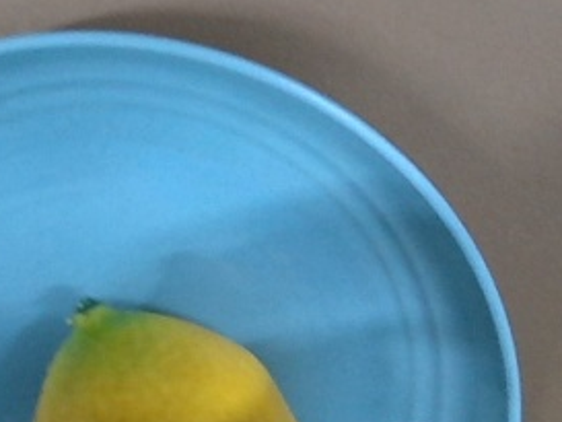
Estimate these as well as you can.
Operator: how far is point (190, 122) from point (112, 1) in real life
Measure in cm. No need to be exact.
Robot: 4 centimeters
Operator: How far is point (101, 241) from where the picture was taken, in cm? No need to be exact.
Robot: 19 centimeters
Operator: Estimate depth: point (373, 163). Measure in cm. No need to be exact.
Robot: 18 centimeters
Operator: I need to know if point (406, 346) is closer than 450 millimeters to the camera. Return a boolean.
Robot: True
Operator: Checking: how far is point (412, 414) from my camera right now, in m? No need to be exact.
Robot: 0.21 meters
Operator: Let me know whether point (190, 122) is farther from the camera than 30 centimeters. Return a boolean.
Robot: False
